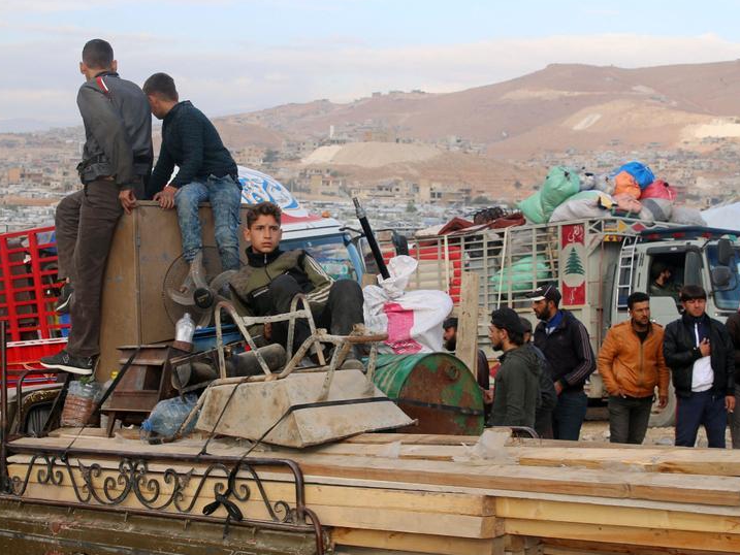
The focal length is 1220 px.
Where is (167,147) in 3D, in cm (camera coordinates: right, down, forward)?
(-135, -87, 810)

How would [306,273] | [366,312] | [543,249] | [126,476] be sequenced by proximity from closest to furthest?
[126,476] → [306,273] → [366,312] → [543,249]

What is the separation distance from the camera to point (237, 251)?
778 centimetres

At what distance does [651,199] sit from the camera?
59.1 feet

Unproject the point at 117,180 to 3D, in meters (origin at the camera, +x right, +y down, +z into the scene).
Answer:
(-1.55, -0.60, 7.44)

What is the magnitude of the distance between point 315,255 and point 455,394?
18.7ft

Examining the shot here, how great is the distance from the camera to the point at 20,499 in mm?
6321

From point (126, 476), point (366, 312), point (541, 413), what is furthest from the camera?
point (366, 312)

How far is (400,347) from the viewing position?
12.7 meters

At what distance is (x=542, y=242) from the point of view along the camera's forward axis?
1727 cm

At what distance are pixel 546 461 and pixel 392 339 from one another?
27.9 feet

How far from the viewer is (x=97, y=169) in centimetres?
741

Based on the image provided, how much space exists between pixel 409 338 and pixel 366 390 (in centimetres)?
733

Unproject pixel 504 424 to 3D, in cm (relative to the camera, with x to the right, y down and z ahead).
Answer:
(93, 102, 851)

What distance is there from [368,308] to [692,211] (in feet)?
26.0

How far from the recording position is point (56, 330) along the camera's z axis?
1293 centimetres

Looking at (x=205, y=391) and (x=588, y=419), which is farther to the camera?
(x=588, y=419)

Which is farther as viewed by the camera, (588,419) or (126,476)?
(588,419)

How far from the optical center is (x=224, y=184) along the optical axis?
7.92 m

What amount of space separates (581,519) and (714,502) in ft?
1.63

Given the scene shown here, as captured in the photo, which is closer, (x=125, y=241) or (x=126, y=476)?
(x=126, y=476)

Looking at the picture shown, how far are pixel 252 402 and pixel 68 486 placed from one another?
1.24m

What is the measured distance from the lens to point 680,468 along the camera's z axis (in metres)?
4.38
